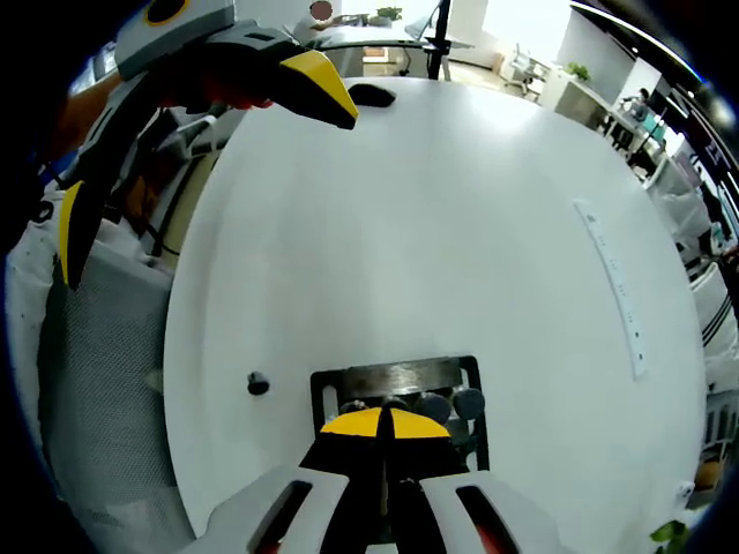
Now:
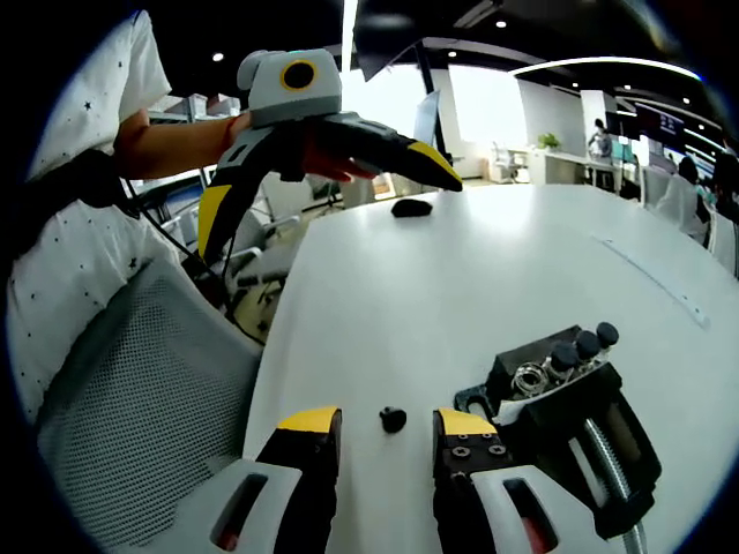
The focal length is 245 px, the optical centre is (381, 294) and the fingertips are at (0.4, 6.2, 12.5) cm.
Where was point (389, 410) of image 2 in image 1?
[255, 377]
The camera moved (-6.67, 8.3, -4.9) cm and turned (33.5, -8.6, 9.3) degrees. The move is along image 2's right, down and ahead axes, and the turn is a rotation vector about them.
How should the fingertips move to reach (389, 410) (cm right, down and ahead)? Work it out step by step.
In image 1: (255, 377)
Lens distortion: significant, but it mostly cancels in the depth
Without the rotation = (255, 377) rotated by (-33.5, 8.6, -9.3) degrees = (281, 622)
Parallax in y = 622 - 410 = 212 px
Pixels from centre = 622 - 294 = 328 px
Depth = (focal length * move down - pixels from centre * move ahead) / parallax = (245 * 8.3 - 328 * (-4.9)) / 212 = (2033.5 - (-1607.2)) / 212 = 3640.7 / 212 = 17.2 cm
Right of the camera ≈ 0.6 cm
Down from the camera ≈ 8.8 cm
From the fingertips = (right, down, depth) - fingertips = (0.6, 8.8, 17.2) - (0.4, 6.2, 12.5) = (0.2, 2.6, 4.7) cm
Would the fingertips close on that exact spot? no
